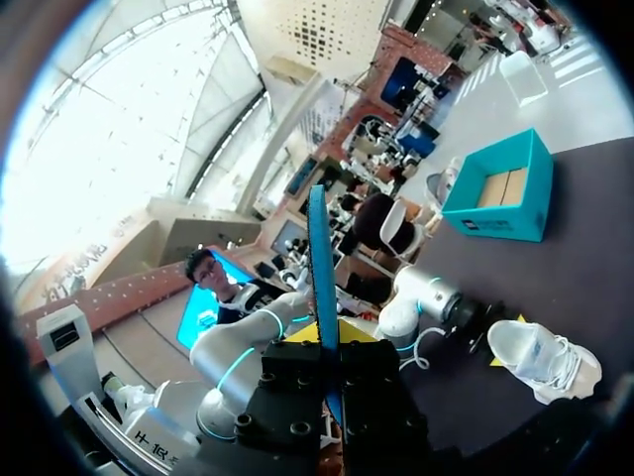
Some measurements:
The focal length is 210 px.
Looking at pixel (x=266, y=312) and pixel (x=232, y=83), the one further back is pixel (x=232, y=83).
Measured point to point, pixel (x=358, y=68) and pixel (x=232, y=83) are 13.2 ft apart.
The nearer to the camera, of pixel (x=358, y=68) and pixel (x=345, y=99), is pixel (x=358, y=68).
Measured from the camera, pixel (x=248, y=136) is 21.2 ft away.
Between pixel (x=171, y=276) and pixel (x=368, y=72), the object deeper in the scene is pixel (x=368, y=72).
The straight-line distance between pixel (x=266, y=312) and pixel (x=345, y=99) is 23.2 ft.
